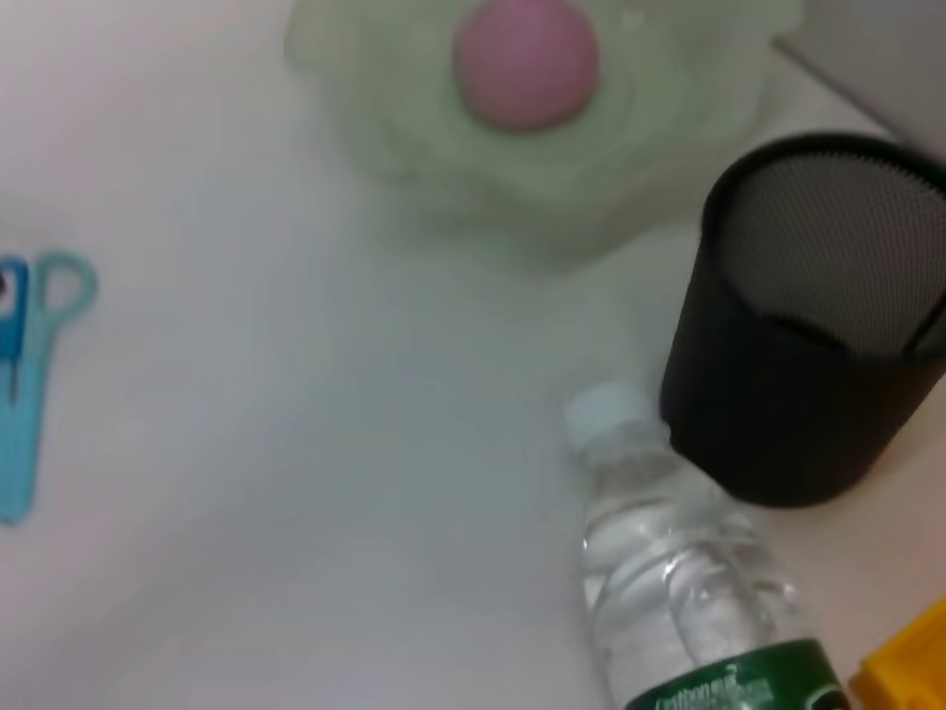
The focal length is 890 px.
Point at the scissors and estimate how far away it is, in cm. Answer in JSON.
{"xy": [22, 372], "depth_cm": 35.3}
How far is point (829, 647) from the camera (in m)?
0.29
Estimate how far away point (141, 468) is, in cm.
33.5
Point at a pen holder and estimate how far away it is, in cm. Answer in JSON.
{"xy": [815, 326], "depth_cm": 33.4}
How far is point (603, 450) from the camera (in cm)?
29.6
